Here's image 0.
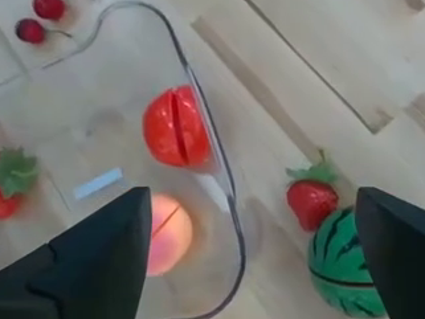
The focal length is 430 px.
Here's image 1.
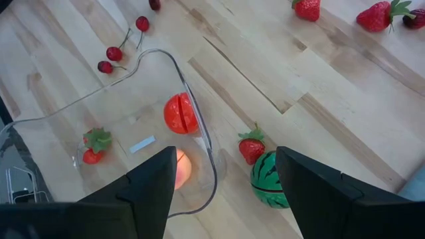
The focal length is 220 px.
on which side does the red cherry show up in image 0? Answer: left
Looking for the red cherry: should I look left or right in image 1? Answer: left
